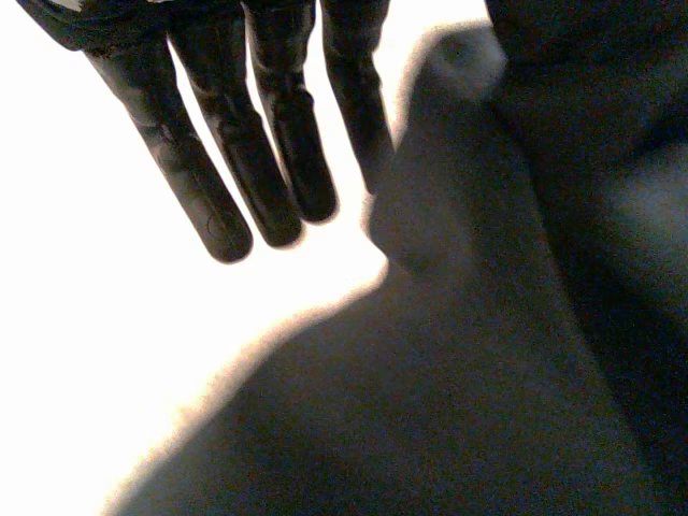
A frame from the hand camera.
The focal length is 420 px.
### Range to the point at column 15, row 410?
481 millimetres

### Kindly provide the distance between the point at column 60, row 404 and the point at column 15, row 410.
43 millimetres

### does the camera sit more than 300 millimetres from the point at column 106, row 380
Yes

### For this image, determine the depth of the point at column 60, row 404.
503 millimetres

